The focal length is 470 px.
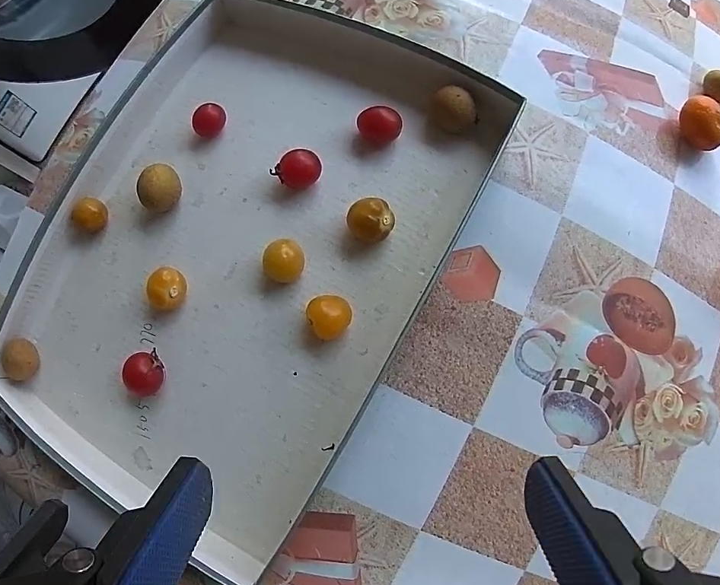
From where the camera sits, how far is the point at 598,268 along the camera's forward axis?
24.0 cm

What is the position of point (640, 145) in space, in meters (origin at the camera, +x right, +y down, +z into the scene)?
(0.178, -0.099, 0.252)

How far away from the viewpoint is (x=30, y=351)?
0.757 feet

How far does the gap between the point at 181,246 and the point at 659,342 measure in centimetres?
27.8

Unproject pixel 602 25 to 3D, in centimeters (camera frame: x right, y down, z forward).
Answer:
(17.5, -20.2, 27.0)

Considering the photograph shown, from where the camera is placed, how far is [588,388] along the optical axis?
0.228 m

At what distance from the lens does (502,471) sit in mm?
224

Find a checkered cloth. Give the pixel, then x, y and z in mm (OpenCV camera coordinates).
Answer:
(531, 354), at (90, 32, 233)

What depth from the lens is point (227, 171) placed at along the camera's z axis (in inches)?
10.05

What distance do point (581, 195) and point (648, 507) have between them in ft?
0.615

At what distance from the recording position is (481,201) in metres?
0.250

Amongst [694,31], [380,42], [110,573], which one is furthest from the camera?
[694,31]

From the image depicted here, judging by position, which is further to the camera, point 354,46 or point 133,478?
point 354,46

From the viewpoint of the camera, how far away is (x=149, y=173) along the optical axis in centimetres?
23.1

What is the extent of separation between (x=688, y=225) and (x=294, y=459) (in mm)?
275

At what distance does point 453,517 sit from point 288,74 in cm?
27.4

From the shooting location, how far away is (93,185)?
0.822 ft

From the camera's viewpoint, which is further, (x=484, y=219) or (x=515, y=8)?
(x=515, y=8)
